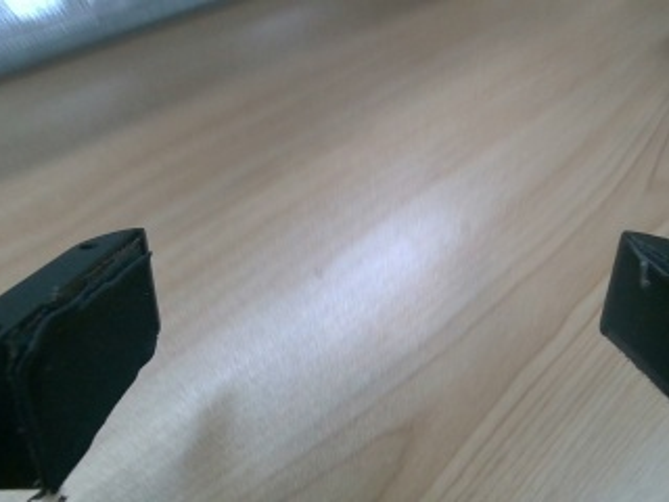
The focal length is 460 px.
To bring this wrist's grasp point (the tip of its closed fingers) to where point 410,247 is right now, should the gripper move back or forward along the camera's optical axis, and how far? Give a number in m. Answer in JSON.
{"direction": "forward", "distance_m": 0.044}

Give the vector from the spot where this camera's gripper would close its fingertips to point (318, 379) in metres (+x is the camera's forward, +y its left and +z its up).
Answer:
(0.019, 0.018, -0.035)

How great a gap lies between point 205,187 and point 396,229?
7.0 cm

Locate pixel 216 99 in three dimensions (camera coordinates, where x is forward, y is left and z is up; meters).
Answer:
(0.190, 0.049, 0.063)

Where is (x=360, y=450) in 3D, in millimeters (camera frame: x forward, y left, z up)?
(120, -7, -53)

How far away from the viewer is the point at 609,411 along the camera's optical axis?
0.421 feet

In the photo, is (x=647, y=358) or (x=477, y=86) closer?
(x=647, y=358)

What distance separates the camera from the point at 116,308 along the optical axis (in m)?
0.077

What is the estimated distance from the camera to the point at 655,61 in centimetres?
22.3

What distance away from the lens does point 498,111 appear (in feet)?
0.640

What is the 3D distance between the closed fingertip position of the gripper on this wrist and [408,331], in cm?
3.7

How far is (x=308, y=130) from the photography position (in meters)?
0.182

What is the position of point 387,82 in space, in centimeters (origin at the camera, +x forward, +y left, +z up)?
(20.2, -2.4, 7.5)

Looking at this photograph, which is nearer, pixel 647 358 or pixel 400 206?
pixel 647 358

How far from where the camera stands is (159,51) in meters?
0.205

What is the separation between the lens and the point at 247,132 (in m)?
0.180

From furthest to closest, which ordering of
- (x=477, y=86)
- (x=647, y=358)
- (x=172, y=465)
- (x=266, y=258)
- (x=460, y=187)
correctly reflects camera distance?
(x=477, y=86)
(x=460, y=187)
(x=266, y=258)
(x=172, y=465)
(x=647, y=358)

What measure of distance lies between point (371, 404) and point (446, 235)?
0.065 meters

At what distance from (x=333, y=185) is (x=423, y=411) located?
0.278 feet

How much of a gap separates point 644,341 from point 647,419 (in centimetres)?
7.1

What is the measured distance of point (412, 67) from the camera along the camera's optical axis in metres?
0.208

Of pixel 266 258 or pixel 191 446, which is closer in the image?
pixel 191 446

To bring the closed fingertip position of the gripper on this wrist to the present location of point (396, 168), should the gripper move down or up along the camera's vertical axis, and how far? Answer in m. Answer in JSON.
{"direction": "up", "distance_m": 0.034}

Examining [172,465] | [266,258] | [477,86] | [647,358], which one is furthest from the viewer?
[477,86]

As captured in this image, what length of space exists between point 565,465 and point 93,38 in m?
0.244

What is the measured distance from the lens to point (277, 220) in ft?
0.520

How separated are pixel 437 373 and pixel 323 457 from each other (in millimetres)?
40
